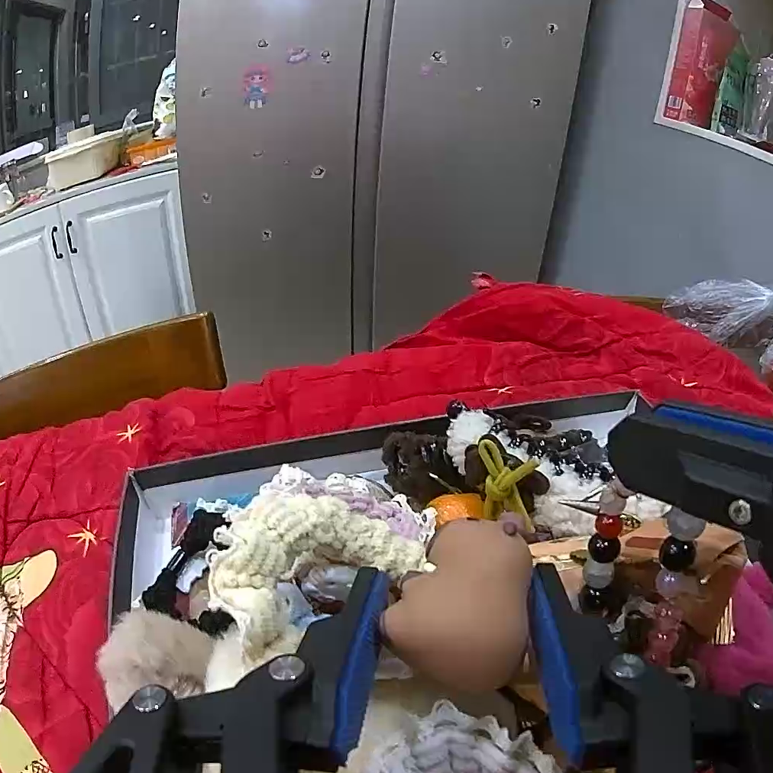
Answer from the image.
Operator: Considering the gripper fingers open to 2 inches, is the tan gourd-shaped toy at (x=459, y=625) too wide to fit between them?
a: Yes
b: No
Robot: b
Operator: From what you can see on screen, is the fridge at (x=374, y=104) up or down from the tan gourd-shaped toy at (x=459, y=625)?
a: up
b: down
Robot: a
Operator: The fridge at (x=374, y=104) is fixed. To meet it, should the tan gourd-shaped toy at (x=459, y=625) go farther from the camera or closer to the camera? Choose one of those two.
a: farther
b: closer
Robot: a
